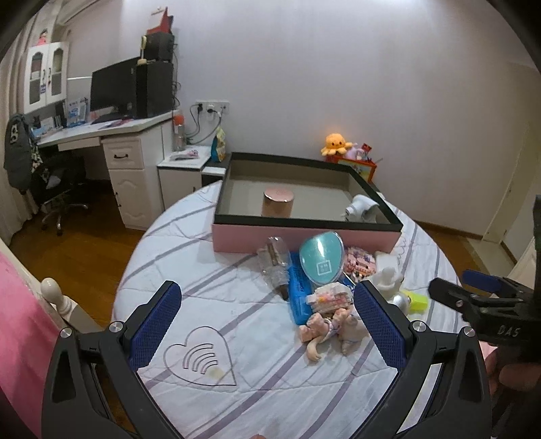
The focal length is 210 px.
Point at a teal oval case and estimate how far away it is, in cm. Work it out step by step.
Location: (321, 258)
Edge pixels: (301, 266), (344, 252)
Span in pixels = sqrt((344 - 301)^2 + (266 - 252)^2) = 45 px
Real span ≈ 5.2 cm
Depth = focal length * real span / span in pixels = 210 * 5.2 / 45 = 24.3 cm
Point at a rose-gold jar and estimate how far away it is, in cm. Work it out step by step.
Location: (278, 202)
Edge pixels: (262, 202), (293, 204)
Span in pixels = sqrt((293 - 262)^2 + (204 - 202)^2) = 31 px
Real span ≈ 4.4 cm
Depth = focal length * real span / span in pixels = 210 * 4.4 / 31 = 29.8 cm
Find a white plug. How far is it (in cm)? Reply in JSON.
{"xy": [362, 207], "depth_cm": 32.7}
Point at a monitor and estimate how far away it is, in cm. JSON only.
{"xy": [112, 88], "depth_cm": 98.3}
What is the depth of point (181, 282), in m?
0.22
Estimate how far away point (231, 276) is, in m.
0.24
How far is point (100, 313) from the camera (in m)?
0.74
